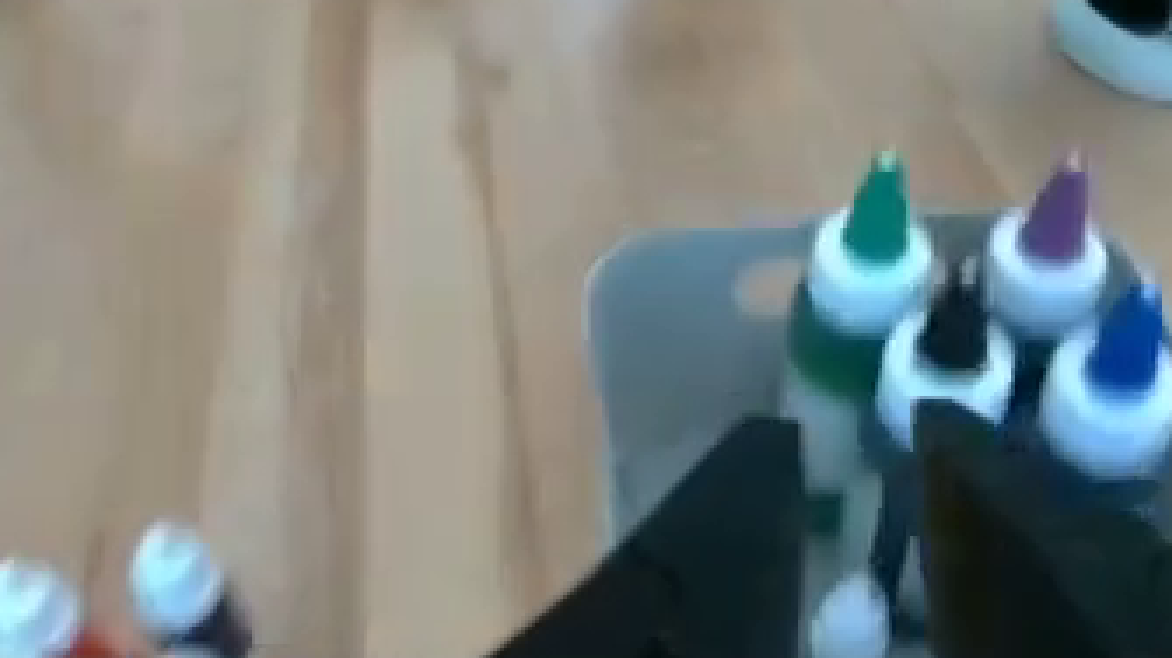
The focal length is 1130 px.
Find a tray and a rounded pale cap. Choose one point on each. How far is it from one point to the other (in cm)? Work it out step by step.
Tray: at (690, 288), depth ≈ 30.1 cm
Rounded pale cap: at (169, 572), depth ≈ 25.8 cm
Offset in the image plane ≈ 13.4 cm
Depth offset = 30.1 - 25.8 = 4.3 cm
Total distance = sqrt(offset in the image plane^2 + depth offset^2) = sqrt(13.4^2 + 4.3^2) = 14.1 cm
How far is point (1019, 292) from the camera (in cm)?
25.2
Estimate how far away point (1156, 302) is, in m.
0.228
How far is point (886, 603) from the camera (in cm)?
27.2
